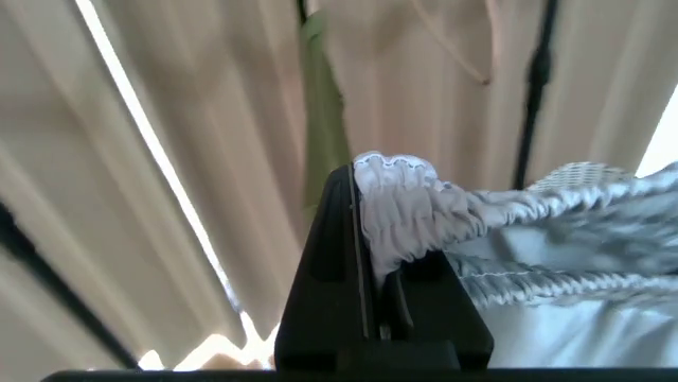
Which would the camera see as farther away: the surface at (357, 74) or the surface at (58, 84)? the surface at (357, 74)
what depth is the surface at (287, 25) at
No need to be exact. 57 cm
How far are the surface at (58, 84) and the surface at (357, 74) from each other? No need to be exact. 48 cm
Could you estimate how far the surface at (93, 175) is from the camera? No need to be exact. 60 cm
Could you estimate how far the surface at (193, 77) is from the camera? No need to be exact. 56 cm
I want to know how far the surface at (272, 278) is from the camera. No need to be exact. 87 cm
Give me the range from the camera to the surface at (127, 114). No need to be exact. 56 cm
